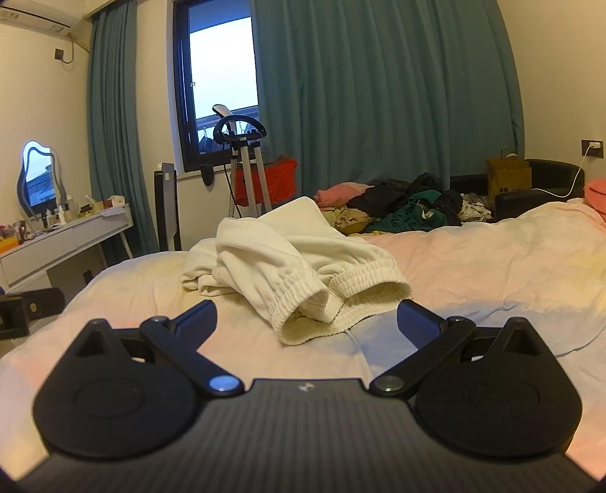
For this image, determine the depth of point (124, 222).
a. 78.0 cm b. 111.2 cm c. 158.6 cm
c. 158.6 cm
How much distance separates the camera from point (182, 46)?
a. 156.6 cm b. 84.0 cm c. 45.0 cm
a. 156.6 cm
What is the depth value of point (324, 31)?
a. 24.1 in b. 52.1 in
b. 52.1 in
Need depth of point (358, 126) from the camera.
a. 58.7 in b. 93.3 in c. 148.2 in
a. 58.7 in
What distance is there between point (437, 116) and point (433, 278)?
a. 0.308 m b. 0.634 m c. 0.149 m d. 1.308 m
d. 1.308 m
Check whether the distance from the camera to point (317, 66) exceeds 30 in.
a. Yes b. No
a. Yes
